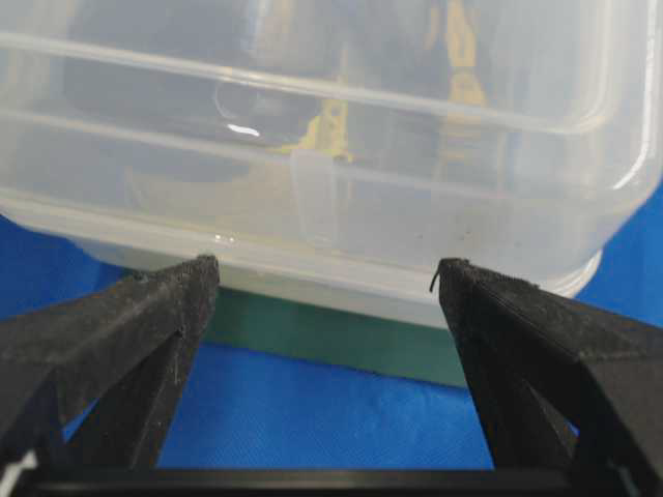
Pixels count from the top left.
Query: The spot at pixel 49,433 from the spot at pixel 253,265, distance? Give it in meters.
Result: 0.102
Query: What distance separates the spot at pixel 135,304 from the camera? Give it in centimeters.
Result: 11.9
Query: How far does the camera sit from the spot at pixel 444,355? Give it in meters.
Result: 0.245
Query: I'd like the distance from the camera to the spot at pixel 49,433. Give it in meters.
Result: 0.089
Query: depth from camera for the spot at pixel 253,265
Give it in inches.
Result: 7.4
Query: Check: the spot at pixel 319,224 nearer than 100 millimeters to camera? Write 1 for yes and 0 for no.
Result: 0
